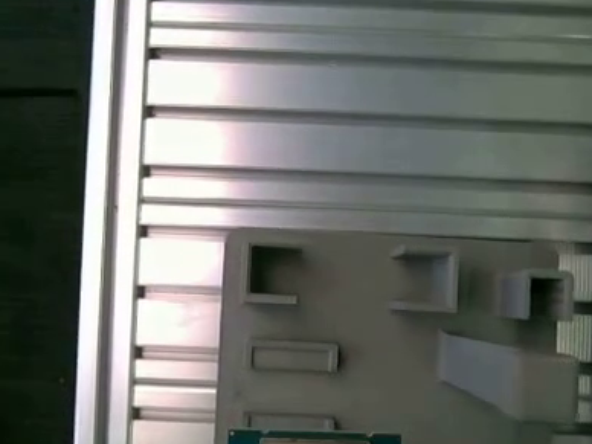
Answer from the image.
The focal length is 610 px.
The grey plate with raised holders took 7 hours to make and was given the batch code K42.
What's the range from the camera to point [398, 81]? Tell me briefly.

It's 415 millimeters away.

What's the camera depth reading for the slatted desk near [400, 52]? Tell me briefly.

417 millimeters from the camera.

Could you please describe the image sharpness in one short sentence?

The image is somewhat soft and blurry.

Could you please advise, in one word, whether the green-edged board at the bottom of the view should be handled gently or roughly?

Gently

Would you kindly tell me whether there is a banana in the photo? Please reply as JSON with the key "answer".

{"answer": "no"}

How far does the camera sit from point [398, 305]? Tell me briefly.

It's 363 millimeters away.

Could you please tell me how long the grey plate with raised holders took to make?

7 hours

